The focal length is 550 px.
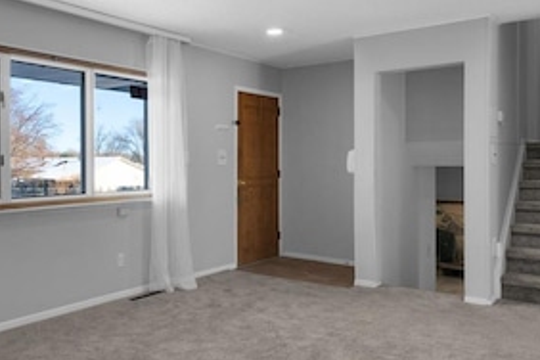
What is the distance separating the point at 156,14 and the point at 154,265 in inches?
91.2

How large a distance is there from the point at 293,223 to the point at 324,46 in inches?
94.4

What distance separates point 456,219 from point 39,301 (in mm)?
8337

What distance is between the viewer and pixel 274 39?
5689 millimetres

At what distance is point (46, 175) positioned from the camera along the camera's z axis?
4.34 m

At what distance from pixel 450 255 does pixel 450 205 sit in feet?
3.06

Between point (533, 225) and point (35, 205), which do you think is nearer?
point (35, 205)

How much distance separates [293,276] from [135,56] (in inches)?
115

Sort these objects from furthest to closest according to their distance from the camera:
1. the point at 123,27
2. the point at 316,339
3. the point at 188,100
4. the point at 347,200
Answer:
the point at 347,200 → the point at 188,100 → the point at 123,27 → the point at 316,339

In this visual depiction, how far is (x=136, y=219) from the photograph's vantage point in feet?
16.9

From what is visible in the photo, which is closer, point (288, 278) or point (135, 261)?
point (135, 261)

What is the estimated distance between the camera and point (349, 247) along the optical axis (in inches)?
276

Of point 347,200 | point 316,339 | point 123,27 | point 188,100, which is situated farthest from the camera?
point 347,200

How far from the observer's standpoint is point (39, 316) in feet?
13.8

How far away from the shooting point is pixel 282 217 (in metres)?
7.45

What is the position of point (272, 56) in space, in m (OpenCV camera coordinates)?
(0.00, -1.47, 6.62)

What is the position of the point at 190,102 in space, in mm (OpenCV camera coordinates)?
(-873, -830, 5844)

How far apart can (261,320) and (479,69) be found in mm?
2890

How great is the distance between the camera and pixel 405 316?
4653 mm

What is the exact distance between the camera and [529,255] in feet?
18.5

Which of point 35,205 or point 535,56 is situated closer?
point 35,205

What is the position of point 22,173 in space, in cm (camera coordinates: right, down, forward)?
(-196, -5, 413)

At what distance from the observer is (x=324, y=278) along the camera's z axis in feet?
20.1
